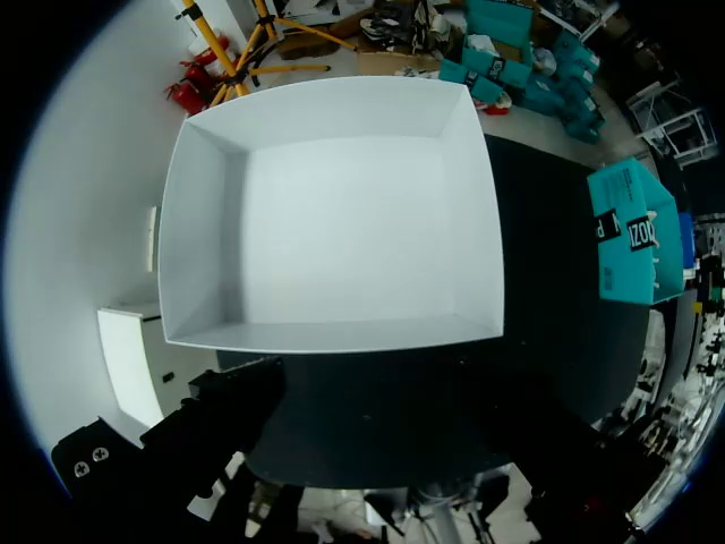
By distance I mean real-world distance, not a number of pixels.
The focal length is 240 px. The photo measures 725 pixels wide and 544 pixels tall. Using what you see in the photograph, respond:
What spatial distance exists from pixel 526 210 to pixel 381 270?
11.09 inches

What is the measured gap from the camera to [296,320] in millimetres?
344

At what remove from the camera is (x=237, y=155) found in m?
0.34

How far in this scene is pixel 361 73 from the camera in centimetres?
107.0

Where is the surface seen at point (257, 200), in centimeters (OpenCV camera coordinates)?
(-17.8, -12.5, 34.0)

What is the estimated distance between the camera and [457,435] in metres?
0.35

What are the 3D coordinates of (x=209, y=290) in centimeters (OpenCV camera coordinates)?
(-24.6, 1.9, 30.9)

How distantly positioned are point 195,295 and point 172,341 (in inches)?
3.36

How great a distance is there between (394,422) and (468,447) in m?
0.17

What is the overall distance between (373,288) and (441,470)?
1.302 ft

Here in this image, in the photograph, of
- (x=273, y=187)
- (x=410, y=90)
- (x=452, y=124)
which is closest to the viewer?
(x=410, y=90)

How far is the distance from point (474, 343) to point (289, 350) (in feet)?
0.92

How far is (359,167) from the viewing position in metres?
0.34

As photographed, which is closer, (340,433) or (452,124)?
(452,124)

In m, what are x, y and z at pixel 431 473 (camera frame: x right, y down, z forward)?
(0.124, 0.389, 0.348)

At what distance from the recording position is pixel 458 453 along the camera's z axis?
34.8cm

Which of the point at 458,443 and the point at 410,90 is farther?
the point at 458,443

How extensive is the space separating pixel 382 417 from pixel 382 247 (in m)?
0.27

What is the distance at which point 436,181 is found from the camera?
34.1 cm

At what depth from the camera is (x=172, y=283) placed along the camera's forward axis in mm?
227

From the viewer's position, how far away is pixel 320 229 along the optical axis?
0.34 metres

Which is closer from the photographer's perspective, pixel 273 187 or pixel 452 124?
pixel 452 124

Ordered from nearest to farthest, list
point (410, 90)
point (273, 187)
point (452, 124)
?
point (410, 90) < point (452, 124) < point (273, 187)
